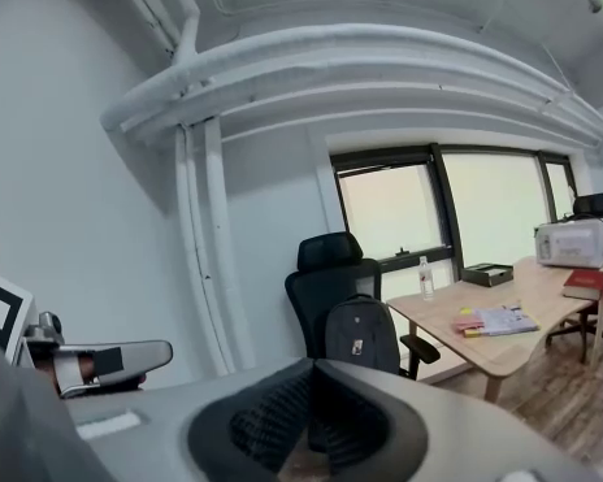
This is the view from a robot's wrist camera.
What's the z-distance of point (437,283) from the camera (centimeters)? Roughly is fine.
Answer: I'd say 136 centimeters.
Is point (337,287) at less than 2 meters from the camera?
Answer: Yes.
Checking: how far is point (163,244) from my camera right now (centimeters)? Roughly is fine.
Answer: Roughly 111 centimeters.
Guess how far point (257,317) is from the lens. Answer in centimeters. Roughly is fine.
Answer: Looks like 112 centimeters.
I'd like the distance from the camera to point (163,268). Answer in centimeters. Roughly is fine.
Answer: Point (163,268) sits about 107 centimeters away.
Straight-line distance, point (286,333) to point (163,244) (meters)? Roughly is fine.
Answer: About 0.95 meters, straight-line.
